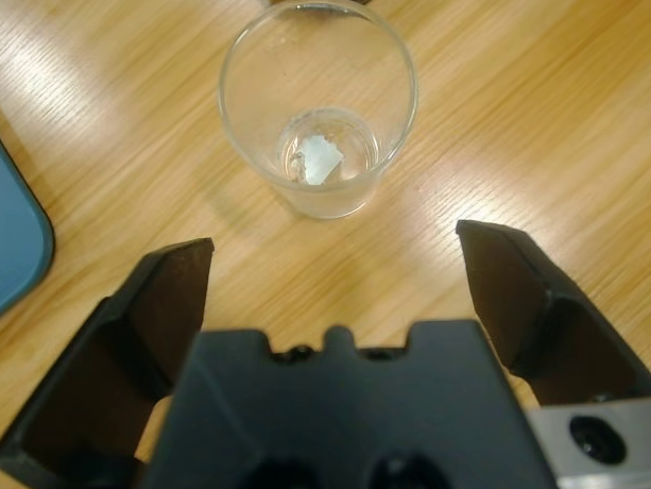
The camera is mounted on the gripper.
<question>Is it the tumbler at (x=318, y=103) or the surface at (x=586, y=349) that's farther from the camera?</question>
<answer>The more distant is the tumbler at (x=318, y=103).</answer>
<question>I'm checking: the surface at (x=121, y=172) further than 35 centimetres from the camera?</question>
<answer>no</answer>
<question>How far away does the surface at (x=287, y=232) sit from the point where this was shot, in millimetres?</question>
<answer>I'd say 198 millimetres.</answer>
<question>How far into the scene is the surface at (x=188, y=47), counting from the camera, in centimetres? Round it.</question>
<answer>The depth is 21 centimetres.</answer>
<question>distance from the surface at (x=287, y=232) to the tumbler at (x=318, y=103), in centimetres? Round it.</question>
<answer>Roughly 8 centimetres.</answer>
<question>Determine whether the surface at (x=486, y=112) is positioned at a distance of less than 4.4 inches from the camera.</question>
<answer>no</answer>
